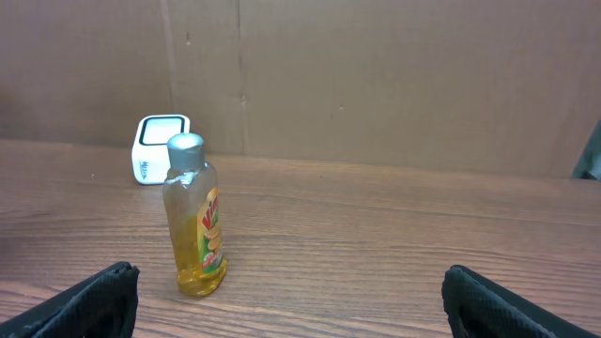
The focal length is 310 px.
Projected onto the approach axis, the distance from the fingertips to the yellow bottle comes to 16.5 cm.
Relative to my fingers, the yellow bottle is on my left.
